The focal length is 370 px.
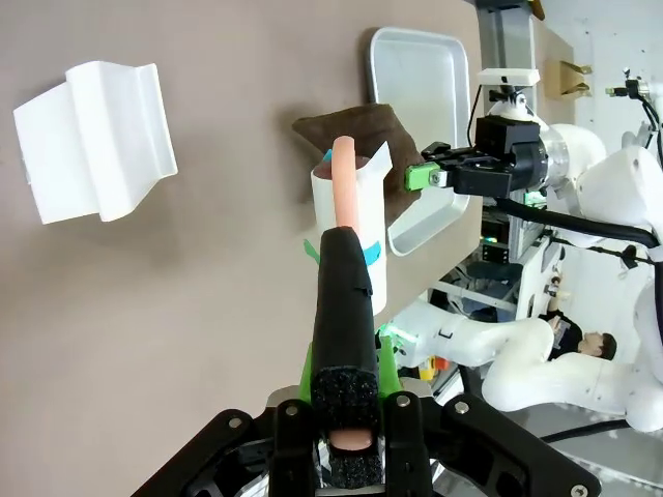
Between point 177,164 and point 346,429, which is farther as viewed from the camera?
point 177,164

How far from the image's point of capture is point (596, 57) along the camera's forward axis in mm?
2485

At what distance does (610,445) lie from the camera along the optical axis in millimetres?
2531

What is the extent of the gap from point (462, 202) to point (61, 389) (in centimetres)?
78.7

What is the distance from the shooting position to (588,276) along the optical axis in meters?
3.16

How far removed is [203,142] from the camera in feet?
1.14

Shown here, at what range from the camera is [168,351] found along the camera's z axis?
37.6 cm

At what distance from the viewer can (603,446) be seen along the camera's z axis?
255.2 centimetres

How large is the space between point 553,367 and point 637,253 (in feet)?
6.11

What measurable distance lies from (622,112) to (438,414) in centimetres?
386.2

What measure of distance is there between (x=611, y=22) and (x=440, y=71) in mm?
3335

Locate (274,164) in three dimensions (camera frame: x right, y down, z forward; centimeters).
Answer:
(-7.5, -12.1, 42.0)

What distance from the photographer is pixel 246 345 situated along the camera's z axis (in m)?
0.46

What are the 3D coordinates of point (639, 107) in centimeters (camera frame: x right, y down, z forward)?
(273.8, -146.1, 238.0)

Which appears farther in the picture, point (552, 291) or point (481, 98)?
point (552, 291)

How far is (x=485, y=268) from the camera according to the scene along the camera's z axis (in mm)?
2397

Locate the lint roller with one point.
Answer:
(352, 222)

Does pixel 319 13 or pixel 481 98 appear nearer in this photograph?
pixel 319 13
